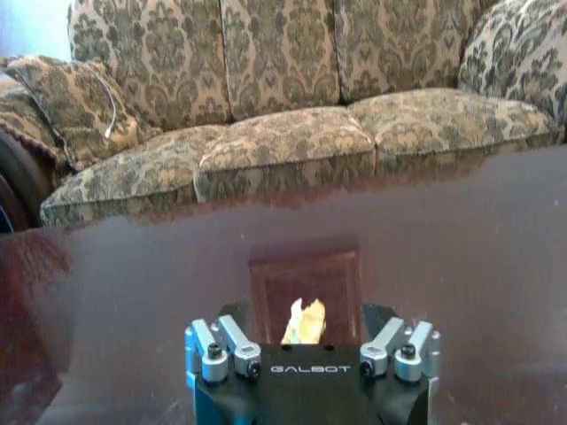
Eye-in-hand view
**Report the depth difference of point [40, 33] with respect to point [115, 82]. Measure in inches. Leave out the unit.**
11.8

**Am I right that point [134, 292] is closer to the camera than point [495, 181], or not? (Y/N)**
Y.

**If you measured from the camera, how much farther would point [199, 234] be than point [59, 380] (inches)? Leave out the unit.**
7.2

